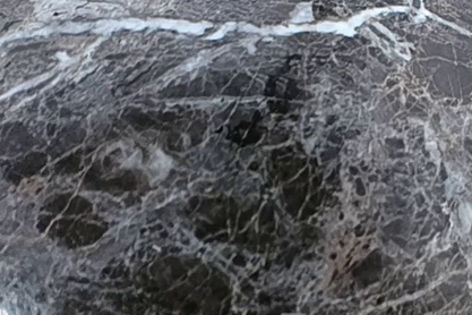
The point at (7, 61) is 0.0 centimeters above the table.
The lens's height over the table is 10.6 centimeters.
